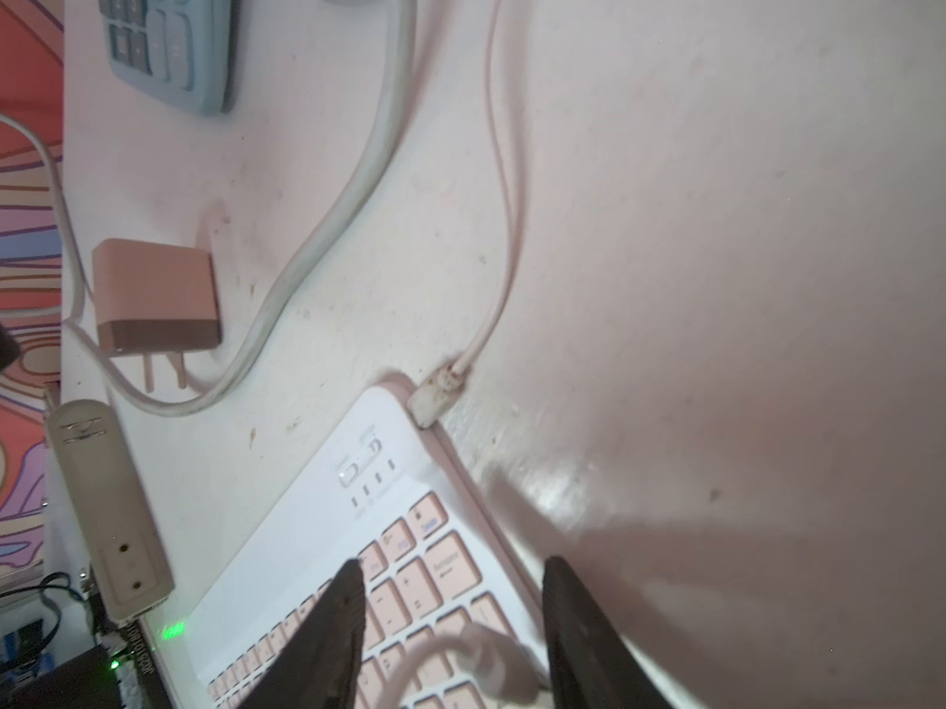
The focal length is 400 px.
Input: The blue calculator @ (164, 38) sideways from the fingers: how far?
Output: Something like 13 centimetres left.
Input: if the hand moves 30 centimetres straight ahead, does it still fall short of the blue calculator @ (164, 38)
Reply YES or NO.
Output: NO
